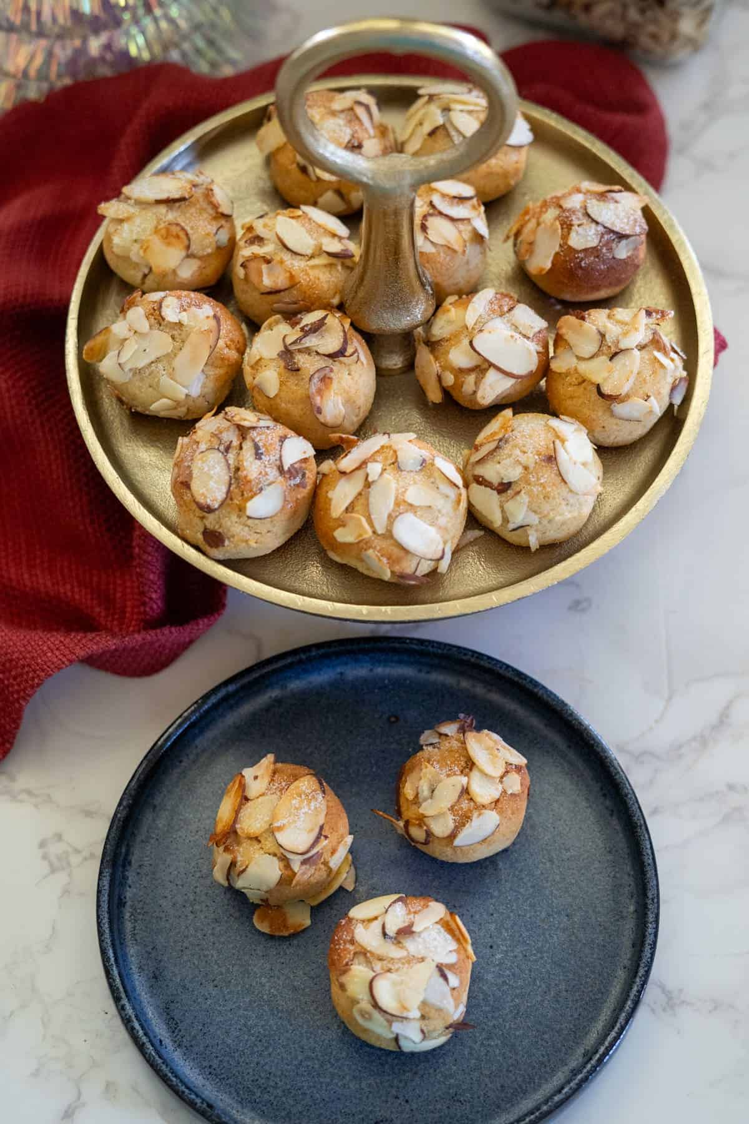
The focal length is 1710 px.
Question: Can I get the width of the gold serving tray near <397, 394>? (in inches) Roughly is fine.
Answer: Roughly 7 in.

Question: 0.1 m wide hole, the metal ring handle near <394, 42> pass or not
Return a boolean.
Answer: True

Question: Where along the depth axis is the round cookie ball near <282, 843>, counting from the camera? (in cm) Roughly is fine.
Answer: The camera is 46 cm from the round cookie ball near <282, 843>.

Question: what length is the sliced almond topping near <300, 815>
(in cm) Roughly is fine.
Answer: Probably 2 cm.

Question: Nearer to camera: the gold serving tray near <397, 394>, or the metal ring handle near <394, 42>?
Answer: That's the metal ring handle.

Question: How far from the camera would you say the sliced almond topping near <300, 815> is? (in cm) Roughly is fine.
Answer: Estimated at 47 cm.

